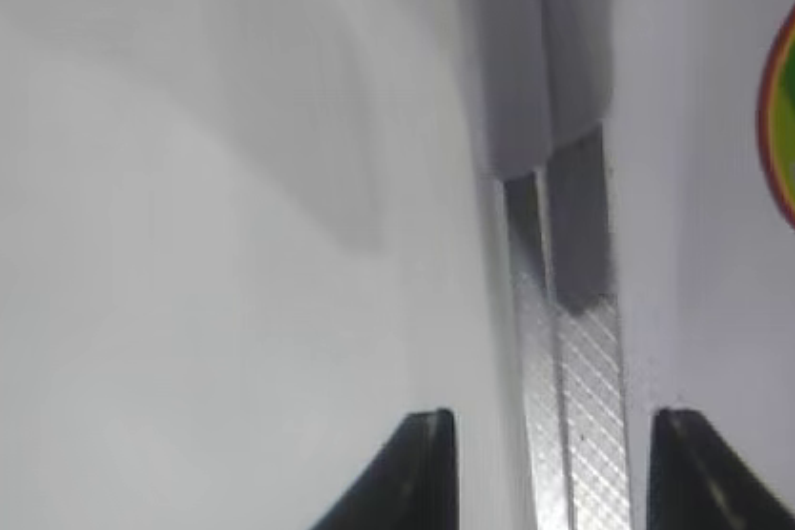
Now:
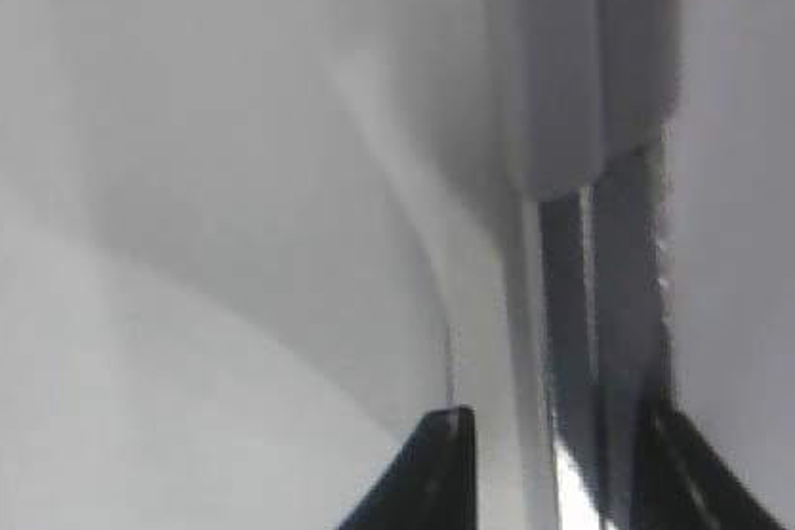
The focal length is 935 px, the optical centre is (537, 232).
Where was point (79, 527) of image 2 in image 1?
[130, 463]
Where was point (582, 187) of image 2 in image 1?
[537, 168]
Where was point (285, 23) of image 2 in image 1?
[303, 47]
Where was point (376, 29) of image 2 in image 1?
[373, 51]
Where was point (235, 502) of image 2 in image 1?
[259, 443]
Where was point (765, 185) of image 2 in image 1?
[686, 172]
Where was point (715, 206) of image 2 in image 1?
[647, 189]
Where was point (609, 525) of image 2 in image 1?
[571, 465]
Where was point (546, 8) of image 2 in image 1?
[504, 30]
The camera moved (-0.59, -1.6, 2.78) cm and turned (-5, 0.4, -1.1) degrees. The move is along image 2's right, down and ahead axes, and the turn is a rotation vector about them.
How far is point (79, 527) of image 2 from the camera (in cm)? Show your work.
Match in image 1: (130, 463)
Lens distortion: small
With the camera's turn undone = (130, 463) rotated by (5, -0.4, 1.1) degrees = (126, 371)
Disparity in y = 371 − 527 = -156 px
Pixels from centre = 371 − 232 = 139 px
Depth = (focal length × move down − pixels from centre × move ahead) / disparity = (935 × (-1.6) − 139 × 2.78) / (-156) = (-1496 − 386.42) / (-156) = -1882.42 / (-156) = 12.1 cm
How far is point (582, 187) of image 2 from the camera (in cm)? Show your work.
Match in image 1: (537, 168)
Lens distortion: small
With the camera's turn undone = (537, 168) rotated by (5, -0.4, 1.1) degrees = (532, 85)
Disparity in y = 85 − 187 = -102 px
Pixels from centre = 85 − 232 = -147 px
Depth = (focal length × move down − pixels from centre × move ahead) / disparity = (935 × (-1.6) − (-147) × 2.78) / (-102) = (-1496 − (-408.66)) / (-102) = -1087.34 / (-102) = 10.7 cm
